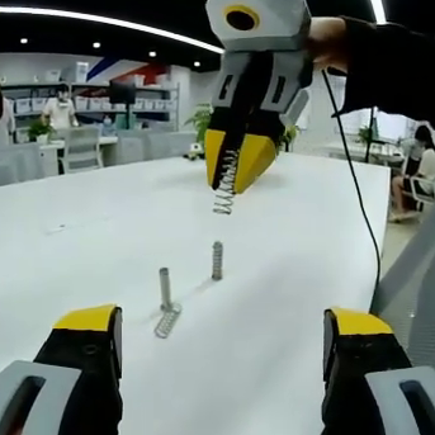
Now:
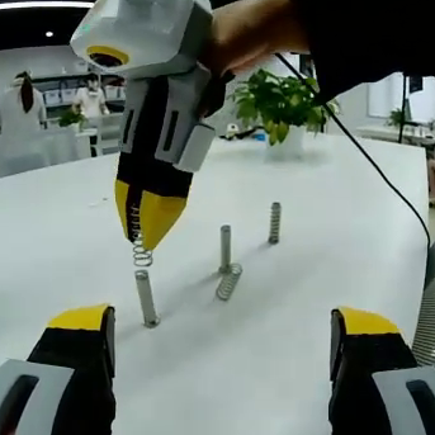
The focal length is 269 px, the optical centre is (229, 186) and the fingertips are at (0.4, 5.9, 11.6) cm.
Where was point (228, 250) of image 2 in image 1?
[168, 290]
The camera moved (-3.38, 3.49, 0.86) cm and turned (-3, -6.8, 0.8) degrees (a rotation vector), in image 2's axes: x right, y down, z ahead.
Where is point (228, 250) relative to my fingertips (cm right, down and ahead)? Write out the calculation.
Match in image 1: (168, 290)
Lens distortion: too large to triangulate
Depth by eye ≈ 30.0 cm
Right of the camera ≈ 0.0 cm
Down from the camera ≈ 7.3 cm
From the fingertips = (right, down, depth) - fingertips = (0.0, 7.3, 30.0) - (0.4, 5.9, 11.6) = (-0.4, 1.4, 18.4) cm
Is that point where the fingertips would close? no
